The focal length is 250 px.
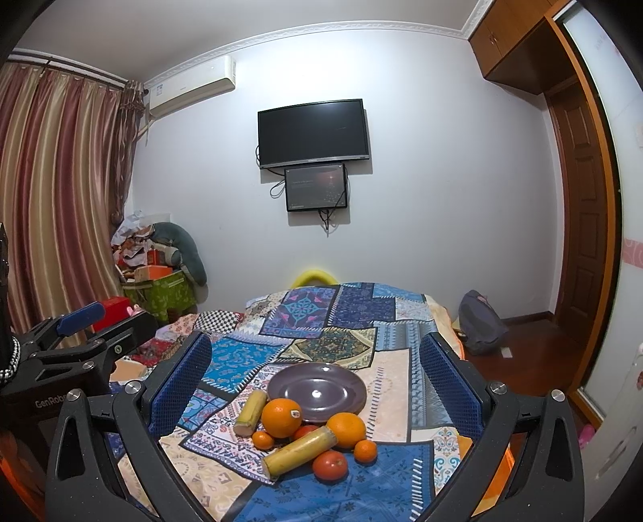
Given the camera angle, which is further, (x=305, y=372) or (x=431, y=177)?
(x=431, y=177)

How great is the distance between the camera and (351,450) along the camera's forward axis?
303 millimetres

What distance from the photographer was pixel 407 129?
1.41 m

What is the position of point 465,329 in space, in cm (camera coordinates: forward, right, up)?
(146.2, 104.9, -43.7)

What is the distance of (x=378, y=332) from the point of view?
0.68 m

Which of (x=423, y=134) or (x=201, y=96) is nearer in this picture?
(x=423, y=134)

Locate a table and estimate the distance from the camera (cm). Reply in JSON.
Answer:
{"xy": [362, 305], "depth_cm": 83.1}

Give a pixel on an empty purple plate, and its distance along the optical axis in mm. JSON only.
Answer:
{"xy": [318, 388], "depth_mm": 472}

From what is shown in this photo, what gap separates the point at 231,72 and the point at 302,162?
1009mm

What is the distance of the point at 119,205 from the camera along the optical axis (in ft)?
5.34

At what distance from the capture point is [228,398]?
43.0 cm

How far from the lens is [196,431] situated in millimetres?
315

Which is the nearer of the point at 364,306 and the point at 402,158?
the point at 364,306

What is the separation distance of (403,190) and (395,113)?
0.55 m

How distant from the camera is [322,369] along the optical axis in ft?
1.73

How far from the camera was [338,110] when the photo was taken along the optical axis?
139.0 centimetres

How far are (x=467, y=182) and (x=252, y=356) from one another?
1676 millimetres

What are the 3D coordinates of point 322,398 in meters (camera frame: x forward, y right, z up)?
(0.439, 0.015, -0.258)

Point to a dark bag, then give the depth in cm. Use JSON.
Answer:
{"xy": [480, 325], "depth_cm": 133.6}

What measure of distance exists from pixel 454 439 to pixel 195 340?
0.41 metres
